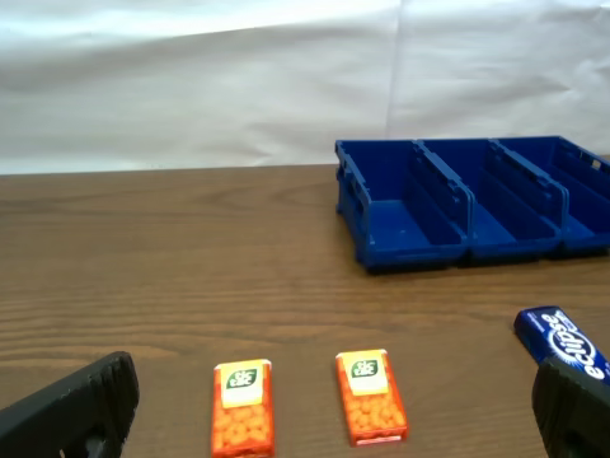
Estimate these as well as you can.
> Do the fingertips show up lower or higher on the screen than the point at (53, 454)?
In the picture, the fingertips appear higher than the point at (53, 454).
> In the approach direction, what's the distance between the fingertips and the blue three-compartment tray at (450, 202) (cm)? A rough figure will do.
Measured along the approach axis, the fingertips are short of the blue three-compartment tray at (450, 202) by 31 cm.
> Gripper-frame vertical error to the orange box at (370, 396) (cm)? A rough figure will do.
The up/down offset of the orange box at (370, 396) from the tool axis, in the gripper's frame, is 15 cm down.
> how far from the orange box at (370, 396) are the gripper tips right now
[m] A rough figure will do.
Measured at the fingertips, my distance to the orange box at (370, 396) is 0.19 m.
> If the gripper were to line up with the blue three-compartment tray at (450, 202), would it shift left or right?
To reach the blue three-compartment tray at (450, 202), the hand has to go right.
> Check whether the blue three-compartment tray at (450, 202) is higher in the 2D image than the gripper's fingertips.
Yes.
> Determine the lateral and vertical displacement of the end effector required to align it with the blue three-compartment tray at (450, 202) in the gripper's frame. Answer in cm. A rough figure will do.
The in-plane displacement from the gripper axis to the blue three-compartment tray at (450, 202) amounts to 10 cm right and 8 cm down.
